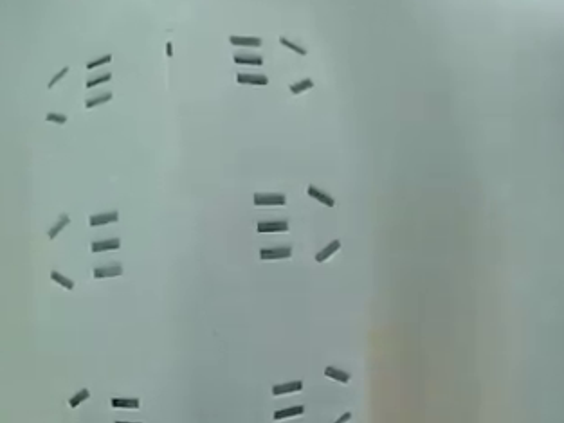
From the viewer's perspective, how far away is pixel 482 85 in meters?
0.143

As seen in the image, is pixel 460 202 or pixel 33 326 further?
pixel 460 202

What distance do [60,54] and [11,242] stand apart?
0.232 ft

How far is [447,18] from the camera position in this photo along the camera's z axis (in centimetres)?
14.8

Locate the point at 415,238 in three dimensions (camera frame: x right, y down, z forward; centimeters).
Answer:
(4.5, 0.8, 12.4)

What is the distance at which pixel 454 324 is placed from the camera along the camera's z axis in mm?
122

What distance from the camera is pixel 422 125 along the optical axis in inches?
5.23

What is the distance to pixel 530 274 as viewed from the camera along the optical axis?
0.132 meters

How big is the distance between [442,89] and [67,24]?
0.145 metres

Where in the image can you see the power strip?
[191,265]

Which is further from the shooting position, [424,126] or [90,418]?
[424,126]

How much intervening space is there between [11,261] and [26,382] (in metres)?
0.041

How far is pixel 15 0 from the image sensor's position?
119mm

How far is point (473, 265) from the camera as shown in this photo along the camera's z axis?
0.416ft

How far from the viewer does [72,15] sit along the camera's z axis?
120 mm

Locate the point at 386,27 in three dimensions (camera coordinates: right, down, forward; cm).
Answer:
(4.5, -7.6, 13.9)

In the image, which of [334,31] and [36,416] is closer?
[36,416]
